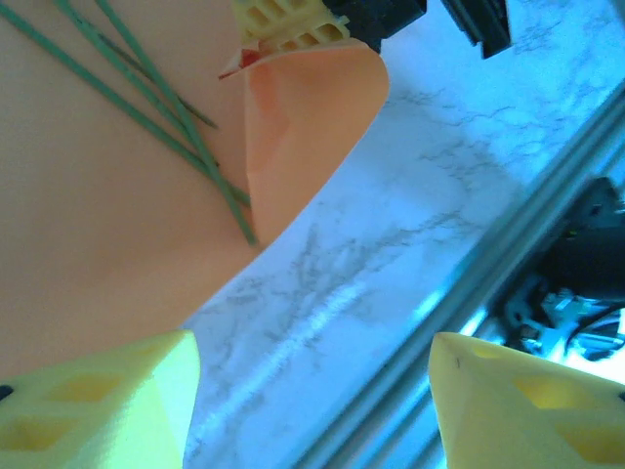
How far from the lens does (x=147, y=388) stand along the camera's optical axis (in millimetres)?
68

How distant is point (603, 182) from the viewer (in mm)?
373

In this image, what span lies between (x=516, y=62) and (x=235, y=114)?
26.9cm

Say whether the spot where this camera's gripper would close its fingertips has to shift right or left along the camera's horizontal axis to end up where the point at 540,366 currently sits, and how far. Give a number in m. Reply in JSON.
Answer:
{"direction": "right", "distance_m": 0.043}

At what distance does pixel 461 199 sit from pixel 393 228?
0.234 ft

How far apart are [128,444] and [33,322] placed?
0.537 feet

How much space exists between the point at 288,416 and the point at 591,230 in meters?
0.31

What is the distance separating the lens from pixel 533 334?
313mm

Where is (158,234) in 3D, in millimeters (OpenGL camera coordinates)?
(-85, -1, -211)

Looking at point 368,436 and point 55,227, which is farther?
point 368,436

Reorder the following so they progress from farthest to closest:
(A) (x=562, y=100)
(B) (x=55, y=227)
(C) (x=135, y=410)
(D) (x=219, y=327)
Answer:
1. (A) (x=562, y=100)
2. (D) (x=219, y=327)
3. (B) (x=55, y=227)
4. (C) (x=135, y=410)

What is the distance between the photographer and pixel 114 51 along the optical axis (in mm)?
209

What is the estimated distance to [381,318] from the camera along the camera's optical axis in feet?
0.88

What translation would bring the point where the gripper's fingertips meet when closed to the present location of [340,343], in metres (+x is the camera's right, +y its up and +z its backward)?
(0.018, -0.044, -0.158)

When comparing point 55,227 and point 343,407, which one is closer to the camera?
point 55,227

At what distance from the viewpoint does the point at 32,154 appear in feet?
0.62

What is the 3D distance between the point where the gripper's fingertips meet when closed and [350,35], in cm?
10.8

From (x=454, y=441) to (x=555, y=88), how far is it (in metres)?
0.39

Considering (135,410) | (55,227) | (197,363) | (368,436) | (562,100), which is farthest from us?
(562,100)

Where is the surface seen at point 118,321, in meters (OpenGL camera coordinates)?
(-0.101, -0.047, -0.200)

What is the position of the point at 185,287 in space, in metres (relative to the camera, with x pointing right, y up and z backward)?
(-0.071, -0.031, -0.215)

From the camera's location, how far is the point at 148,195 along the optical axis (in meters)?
0.21

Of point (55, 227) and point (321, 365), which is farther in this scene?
point (321, 365)

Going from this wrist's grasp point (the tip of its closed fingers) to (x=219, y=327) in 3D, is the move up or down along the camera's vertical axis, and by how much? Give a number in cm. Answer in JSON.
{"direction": "down", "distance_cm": 2.6}

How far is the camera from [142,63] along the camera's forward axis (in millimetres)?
215

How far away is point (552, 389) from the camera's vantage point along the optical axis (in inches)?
2.74
